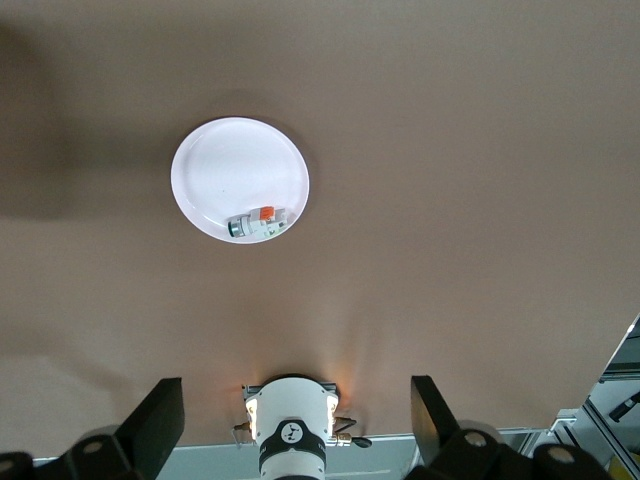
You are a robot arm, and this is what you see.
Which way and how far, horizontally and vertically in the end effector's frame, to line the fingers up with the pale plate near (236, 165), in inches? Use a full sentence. The gripper should go 4.0 inches to the left and 4.7 inches up.
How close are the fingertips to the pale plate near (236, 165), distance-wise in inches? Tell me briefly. 16.0 inches from the fingertips.
